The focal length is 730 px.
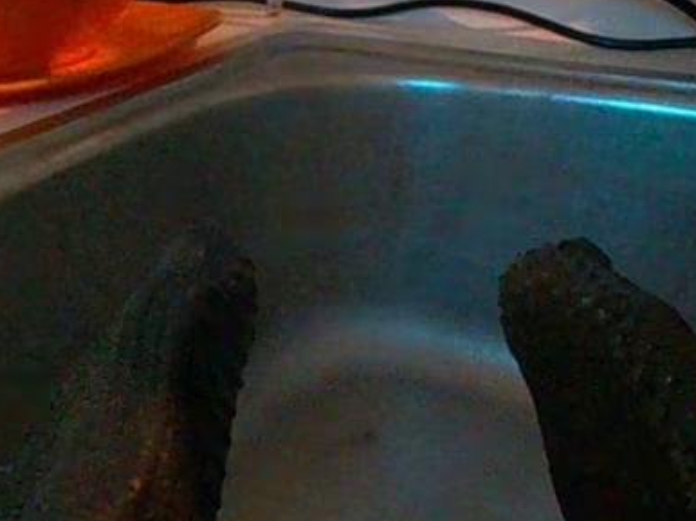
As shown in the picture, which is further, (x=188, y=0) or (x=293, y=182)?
(x=188, y=0)

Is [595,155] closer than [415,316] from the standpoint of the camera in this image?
Yes

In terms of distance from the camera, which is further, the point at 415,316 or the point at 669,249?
the point at 415,316

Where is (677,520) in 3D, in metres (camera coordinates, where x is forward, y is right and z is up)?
(0.065, 0.029, -0.022)

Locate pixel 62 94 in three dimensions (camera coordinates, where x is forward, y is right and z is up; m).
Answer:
(0.336, -0.136, 0.079)

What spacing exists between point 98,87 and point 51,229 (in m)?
0.102

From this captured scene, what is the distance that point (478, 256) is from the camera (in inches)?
15.17

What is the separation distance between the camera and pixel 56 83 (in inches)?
12.84

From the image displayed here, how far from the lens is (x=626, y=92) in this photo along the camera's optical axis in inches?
13.11

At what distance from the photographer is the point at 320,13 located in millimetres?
466

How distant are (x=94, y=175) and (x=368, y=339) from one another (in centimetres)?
18.0

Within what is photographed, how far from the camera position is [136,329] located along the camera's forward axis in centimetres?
7.5

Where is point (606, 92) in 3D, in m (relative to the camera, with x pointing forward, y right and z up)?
(0.335, 0.121, 0.079)

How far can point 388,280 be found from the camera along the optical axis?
40.1 cm

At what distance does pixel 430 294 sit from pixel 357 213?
6.2 cm

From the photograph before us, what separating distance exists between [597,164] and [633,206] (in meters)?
0.026

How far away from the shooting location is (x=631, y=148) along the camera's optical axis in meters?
0.333

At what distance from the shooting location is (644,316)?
0.079 metres

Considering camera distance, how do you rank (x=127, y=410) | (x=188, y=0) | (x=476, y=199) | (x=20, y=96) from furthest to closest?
(x=188, y=0) → (x=476, y=199) → (x=20, y=96) → (x=127, y=410)

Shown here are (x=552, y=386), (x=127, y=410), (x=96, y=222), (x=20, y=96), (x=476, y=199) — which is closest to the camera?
(x=127, y=410)

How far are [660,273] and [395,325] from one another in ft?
0.458

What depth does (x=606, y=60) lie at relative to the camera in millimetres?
376

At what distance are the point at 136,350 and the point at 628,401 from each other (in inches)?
1.91
